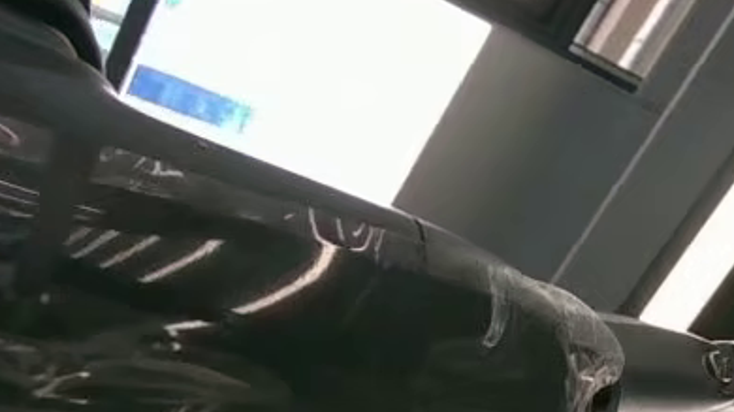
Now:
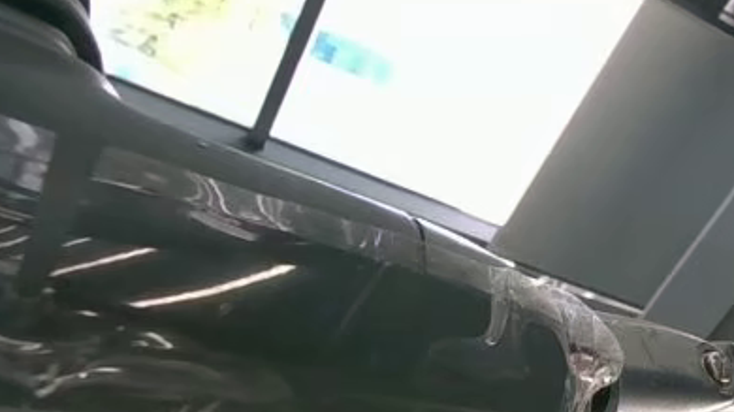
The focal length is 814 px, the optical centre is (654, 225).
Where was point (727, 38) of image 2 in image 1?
[578, 69]
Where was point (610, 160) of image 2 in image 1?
[466, 195]
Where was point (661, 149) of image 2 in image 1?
[518, 182]
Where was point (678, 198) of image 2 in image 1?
[538, 230]
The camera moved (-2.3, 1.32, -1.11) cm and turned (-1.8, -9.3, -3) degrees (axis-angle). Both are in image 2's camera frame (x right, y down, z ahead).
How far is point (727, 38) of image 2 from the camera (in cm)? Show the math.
Same point in image 1: (578, 69)
Lens distortion: small
With the camera's turn undone = (578, 69) rotated by (1.8, 9.3, 3) degrees = (719, 42)
Parallax in x = 719 - 727 = -8 px, too small to triangulate
Depth by eye ≈ 272.0 cm
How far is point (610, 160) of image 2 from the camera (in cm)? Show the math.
Same point in image 1: (466, 195)
Lens distortion: small
With the camera's turn undone = (466, 195) rotated by (1.8, 9.3, 3) degrees = (603, 164)
Parallax in x = 603 - 610 = -7 px, too small to triangulate
Depth by eye ≈ 284.0 cm
